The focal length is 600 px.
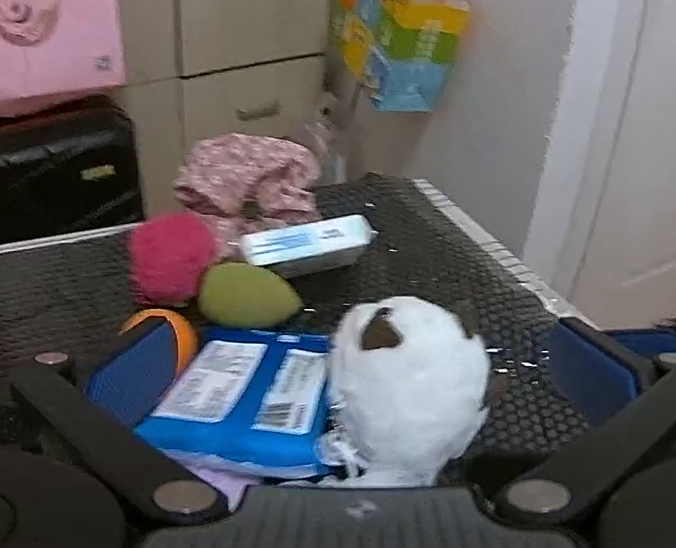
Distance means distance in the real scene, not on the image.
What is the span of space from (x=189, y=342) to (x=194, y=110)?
3.232 feet

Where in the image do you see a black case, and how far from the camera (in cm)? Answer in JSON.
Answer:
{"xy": [44, 169], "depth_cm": 85.0}

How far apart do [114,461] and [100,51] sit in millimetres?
949

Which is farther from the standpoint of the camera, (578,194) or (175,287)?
(578,194)

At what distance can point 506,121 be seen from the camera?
0.878m

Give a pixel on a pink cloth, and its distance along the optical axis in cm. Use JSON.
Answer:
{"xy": [254, 181], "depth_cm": 38.8}

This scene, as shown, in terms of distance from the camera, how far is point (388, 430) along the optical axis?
256mm

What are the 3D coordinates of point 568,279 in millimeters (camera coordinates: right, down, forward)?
(409, 18, 1024)

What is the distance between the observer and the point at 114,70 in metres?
0.887

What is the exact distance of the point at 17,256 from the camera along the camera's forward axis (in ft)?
1.321

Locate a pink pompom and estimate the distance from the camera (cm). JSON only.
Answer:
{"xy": [173, 257], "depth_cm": 36.5}

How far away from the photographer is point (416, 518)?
6.1 centimetres

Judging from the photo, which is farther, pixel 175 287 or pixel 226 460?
pixel 175 287

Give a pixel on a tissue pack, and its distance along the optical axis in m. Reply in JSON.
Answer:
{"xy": [276, 430], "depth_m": 0.245}

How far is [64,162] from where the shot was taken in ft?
2.826

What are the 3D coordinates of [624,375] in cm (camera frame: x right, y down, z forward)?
(5.2, 2.0, 10.2)

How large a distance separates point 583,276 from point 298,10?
799 mm

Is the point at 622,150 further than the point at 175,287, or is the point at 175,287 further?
the point at 622,150

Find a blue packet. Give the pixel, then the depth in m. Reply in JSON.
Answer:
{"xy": [230, 402], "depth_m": 0.267}

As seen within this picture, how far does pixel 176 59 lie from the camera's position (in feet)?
3.641

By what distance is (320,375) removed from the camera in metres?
0.299

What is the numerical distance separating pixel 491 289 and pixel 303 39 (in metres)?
1.008

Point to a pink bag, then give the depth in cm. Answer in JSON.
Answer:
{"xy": [28, 24], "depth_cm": 80.3}
